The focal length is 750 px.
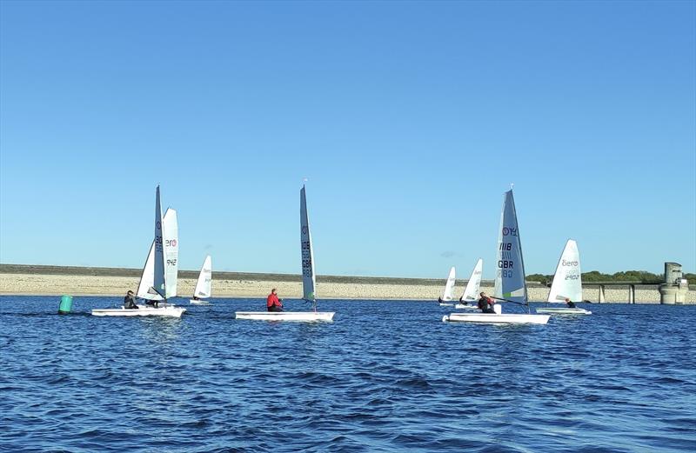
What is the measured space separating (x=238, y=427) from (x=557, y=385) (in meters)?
11.2

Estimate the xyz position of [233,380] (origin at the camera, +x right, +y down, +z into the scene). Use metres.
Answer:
(-3.54, 4.77, 23.16)

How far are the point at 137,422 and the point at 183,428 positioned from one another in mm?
1291

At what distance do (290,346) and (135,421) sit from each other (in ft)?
59.2

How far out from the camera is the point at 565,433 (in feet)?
51.6

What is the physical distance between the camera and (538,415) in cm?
1781

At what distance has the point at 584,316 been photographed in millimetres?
73062

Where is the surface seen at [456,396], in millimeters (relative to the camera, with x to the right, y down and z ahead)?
(2974, 4658, 20531)

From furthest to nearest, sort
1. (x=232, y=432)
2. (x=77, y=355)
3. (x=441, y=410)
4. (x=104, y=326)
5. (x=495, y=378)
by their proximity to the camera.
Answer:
(x=104, y=326) > (x=77, y=355) > (x=495, y=378) > (x=441, y=410) > (x=232, y=432)

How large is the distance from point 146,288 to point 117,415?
43.4 m

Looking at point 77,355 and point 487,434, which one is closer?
point 487,434

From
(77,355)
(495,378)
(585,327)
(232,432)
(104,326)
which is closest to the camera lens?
(232,432)

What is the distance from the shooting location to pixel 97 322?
1951 inches

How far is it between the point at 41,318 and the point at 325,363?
31.9m

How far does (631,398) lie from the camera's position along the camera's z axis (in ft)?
67.3

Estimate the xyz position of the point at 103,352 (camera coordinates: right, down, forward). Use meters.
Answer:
(-10.04, 5.17, 30.64)

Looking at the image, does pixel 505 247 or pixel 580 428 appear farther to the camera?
pixel 505 247

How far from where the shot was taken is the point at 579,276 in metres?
74.9

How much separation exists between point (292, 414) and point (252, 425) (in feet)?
5.35

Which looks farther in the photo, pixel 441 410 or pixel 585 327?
pixel 585 327

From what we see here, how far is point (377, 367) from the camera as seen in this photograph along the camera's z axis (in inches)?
1064

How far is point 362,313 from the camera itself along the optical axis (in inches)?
2864

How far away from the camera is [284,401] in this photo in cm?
1945
